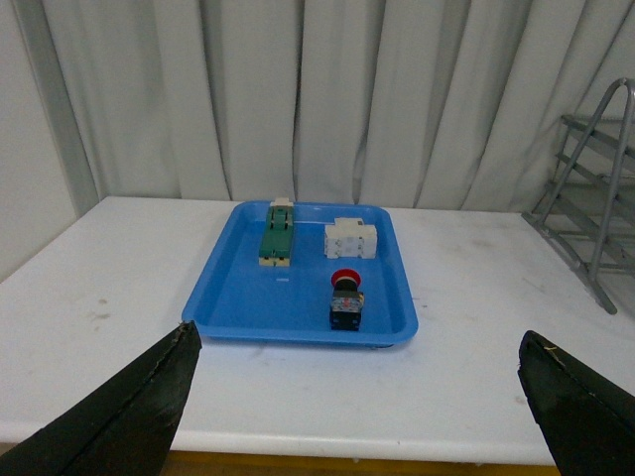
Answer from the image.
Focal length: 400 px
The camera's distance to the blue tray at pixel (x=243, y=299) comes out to 20.1 in.
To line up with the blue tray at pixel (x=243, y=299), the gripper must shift left.
